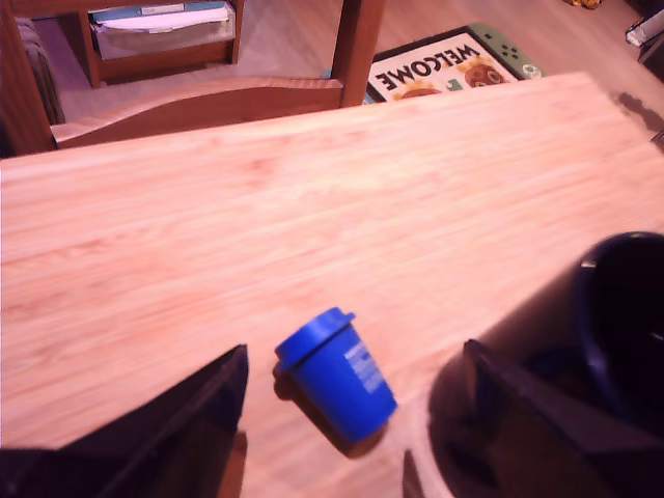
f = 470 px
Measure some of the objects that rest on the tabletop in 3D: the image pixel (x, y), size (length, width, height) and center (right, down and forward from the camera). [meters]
- blue cup with lid: [328, 360], [0.043, 0.029, 0.038], [0.000, 0.052, 0.175] m

